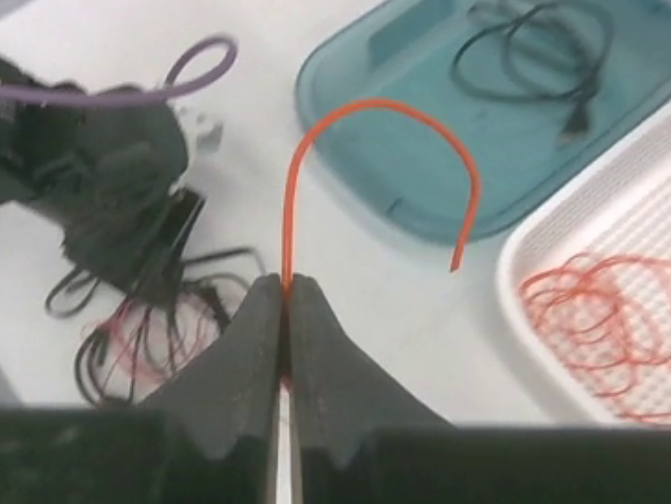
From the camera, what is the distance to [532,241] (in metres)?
0.617

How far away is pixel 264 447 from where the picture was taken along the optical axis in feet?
0.227

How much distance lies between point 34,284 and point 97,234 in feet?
0.627

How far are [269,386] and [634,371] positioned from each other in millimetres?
606

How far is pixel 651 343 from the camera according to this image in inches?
25.25

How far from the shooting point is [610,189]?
0.676 metres

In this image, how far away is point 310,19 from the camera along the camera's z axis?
0.806m

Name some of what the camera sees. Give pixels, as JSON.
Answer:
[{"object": "orange wire", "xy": [379, 102]}]

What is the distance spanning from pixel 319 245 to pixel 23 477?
64.9cm

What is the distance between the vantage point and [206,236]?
68.2 cm

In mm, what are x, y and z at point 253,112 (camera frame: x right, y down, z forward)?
(-87, -147, 748)

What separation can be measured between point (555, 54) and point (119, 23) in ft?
1.578

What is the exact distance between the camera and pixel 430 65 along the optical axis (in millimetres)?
770

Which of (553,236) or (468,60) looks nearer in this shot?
(553,236)

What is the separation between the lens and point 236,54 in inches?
30.89

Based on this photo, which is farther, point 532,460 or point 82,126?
point 82,126

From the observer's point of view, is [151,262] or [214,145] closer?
[151,262]

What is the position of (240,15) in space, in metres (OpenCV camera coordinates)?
(-0.110, -0.271, 0.808)
